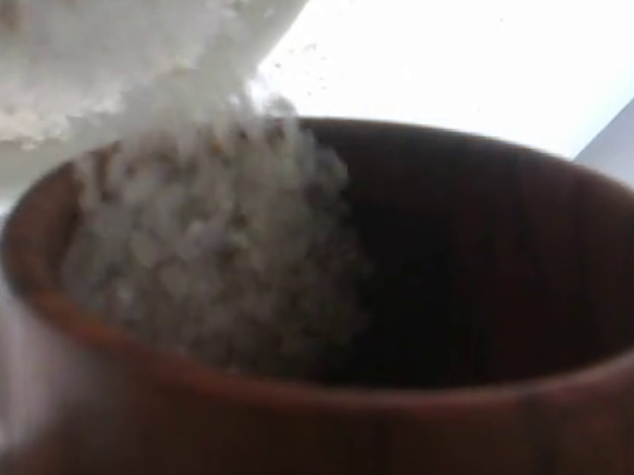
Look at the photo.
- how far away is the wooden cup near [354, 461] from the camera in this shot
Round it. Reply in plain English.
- The picture puts the wooden cup near [354, 461] at a depth of 0.06 m.
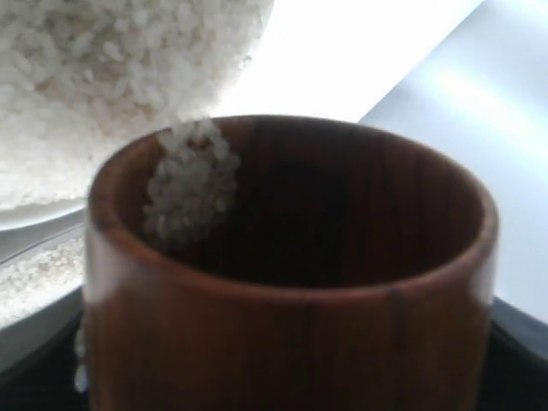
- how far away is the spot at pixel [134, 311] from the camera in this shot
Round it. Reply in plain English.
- The picture puts the spot at pixel [134, 311] at a depth of 0.06 m.
